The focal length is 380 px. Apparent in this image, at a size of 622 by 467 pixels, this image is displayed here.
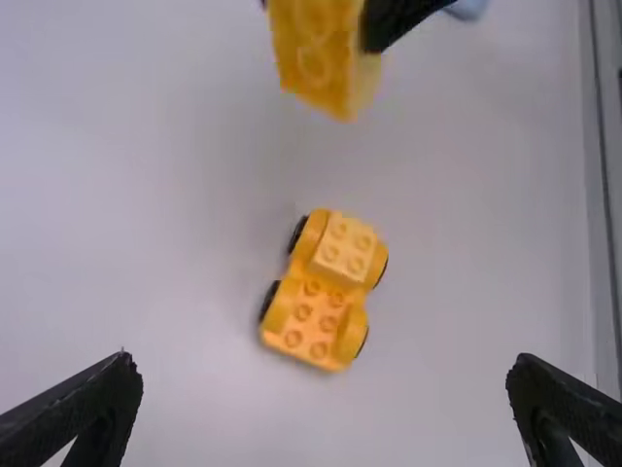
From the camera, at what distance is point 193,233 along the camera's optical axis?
0.24 metres

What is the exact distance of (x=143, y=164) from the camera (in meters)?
0.25

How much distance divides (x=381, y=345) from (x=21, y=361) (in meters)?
0.20

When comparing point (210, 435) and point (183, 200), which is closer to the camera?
point (210, 435)

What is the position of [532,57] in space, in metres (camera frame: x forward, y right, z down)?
(0.443, 0.251, -0.212)

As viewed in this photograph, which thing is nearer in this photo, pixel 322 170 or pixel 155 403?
pixel 155 403

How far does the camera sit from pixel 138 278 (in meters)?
0.22

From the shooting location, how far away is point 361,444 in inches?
8.56

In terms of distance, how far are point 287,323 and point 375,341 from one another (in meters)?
0.07

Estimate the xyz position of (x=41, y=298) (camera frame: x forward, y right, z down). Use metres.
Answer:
(0.201, -0.149, 0.033)

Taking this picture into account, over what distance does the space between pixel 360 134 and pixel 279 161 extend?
0.08 m

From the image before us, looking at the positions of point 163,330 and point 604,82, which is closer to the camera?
point 163,330

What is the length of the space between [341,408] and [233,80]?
0.25 metres

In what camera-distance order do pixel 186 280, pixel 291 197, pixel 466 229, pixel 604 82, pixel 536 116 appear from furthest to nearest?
pixel 604 82 → pixel 536 116 → pixel 466 229 → pixel 291 197 → pixel 186 280

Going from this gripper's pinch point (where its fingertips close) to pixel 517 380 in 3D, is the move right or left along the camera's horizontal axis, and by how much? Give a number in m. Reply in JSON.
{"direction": "right", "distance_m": 0.048}

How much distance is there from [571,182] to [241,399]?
1.192 ft

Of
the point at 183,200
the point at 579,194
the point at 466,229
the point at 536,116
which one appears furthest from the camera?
the point at 536,116

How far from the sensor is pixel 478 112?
1.224ft

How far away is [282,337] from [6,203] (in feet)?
0.57

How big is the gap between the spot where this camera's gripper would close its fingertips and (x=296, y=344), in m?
0.12

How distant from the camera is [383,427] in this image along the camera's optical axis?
0.737ft

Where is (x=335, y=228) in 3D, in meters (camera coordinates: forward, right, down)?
(0.225, 0.010, -0.005)

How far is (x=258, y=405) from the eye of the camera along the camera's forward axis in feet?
0.69

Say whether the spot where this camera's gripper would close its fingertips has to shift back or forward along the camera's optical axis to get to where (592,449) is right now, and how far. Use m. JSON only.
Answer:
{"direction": "back", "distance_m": 0.028}

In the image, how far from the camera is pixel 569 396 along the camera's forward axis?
0.237ft

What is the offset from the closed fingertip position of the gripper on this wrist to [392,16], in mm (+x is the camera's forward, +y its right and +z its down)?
(4, 19, -92)

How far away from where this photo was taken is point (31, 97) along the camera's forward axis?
0.805 feet
